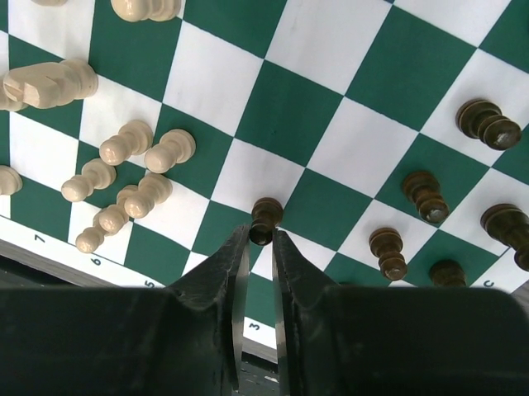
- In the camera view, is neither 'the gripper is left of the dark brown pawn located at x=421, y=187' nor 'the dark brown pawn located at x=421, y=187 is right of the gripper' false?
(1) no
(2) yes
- 2
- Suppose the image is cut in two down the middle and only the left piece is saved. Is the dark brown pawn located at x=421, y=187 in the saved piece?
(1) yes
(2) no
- 2
